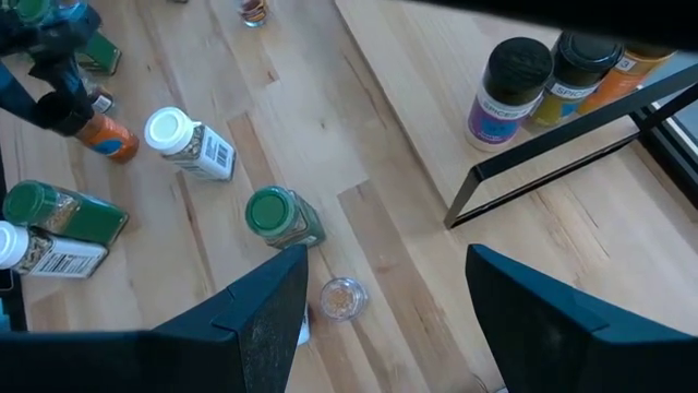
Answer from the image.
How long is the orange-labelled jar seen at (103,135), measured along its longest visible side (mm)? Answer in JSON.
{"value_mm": 70}
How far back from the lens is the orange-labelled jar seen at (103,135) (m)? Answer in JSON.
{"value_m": 0.409}
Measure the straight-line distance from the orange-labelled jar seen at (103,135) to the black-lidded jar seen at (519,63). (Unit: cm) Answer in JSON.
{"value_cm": 44.3}
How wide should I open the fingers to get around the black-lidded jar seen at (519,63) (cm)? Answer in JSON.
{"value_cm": 4.4}
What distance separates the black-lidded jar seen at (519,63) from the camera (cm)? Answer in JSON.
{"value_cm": 25.2}
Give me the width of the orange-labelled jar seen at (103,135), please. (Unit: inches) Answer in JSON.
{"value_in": 1.6}
